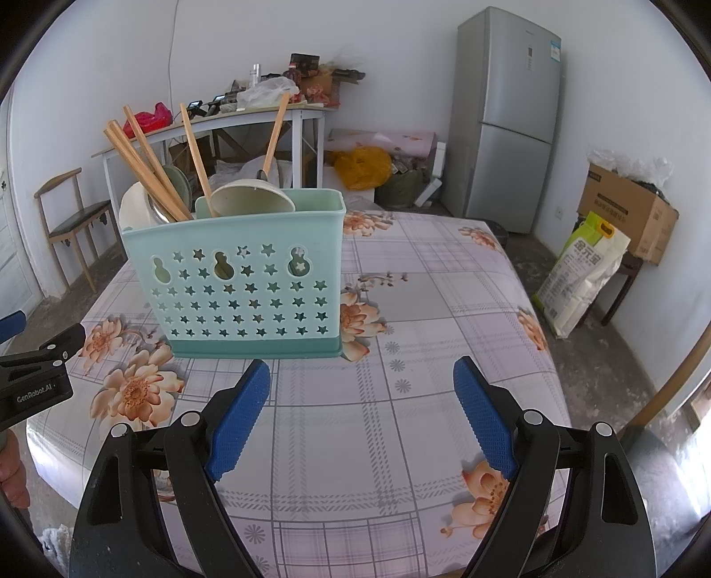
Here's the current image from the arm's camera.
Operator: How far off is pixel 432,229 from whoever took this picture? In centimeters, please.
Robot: 51.3 cm
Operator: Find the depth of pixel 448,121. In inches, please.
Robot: 69.3 in
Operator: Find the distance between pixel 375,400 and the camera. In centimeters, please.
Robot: 21.9 cm
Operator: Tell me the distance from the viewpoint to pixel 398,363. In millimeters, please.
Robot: 254 mm
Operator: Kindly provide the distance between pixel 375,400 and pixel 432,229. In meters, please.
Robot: 0.386 m
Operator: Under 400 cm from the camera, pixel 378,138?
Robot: yes
